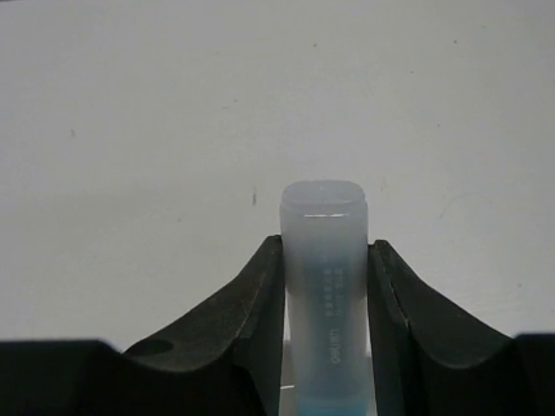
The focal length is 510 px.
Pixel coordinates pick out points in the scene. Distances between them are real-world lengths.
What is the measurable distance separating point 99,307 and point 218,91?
15.9 cm

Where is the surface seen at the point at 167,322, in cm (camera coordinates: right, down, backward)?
(-5.7, 6.0, -28.3)

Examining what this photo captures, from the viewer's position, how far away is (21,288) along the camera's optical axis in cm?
30.2

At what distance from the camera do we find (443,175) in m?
0.308

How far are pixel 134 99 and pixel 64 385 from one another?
349 mm

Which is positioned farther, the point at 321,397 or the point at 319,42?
the point at 319,42

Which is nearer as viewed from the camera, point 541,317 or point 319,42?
point 541,317

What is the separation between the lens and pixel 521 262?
0.908 feet

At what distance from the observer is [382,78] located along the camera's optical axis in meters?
0.351

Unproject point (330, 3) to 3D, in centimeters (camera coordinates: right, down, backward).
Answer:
(4.1, -16.1, -39.3)

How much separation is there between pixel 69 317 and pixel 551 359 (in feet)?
0.958

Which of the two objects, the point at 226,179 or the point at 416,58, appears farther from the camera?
the point at 416,58

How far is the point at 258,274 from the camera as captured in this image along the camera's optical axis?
11.6 centimetres

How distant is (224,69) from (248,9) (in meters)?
0.065

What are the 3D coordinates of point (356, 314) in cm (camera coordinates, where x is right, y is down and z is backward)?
(2.3, 3.0, -14.6)

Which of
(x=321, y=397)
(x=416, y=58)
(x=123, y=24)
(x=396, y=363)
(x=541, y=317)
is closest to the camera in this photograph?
(x=396, y=363)

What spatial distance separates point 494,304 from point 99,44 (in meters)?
0.328

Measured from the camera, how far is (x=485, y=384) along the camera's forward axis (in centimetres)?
4.2

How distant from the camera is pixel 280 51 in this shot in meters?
0.372

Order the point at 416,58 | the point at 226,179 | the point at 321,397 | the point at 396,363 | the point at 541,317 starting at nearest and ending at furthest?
the point at 396,363 < the point at 321,397 < the point at 541,317 < the point at 226,179 < the point at 416,58

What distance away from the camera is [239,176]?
0.323 m

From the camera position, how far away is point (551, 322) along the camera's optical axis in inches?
10.20

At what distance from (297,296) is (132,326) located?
0.166m
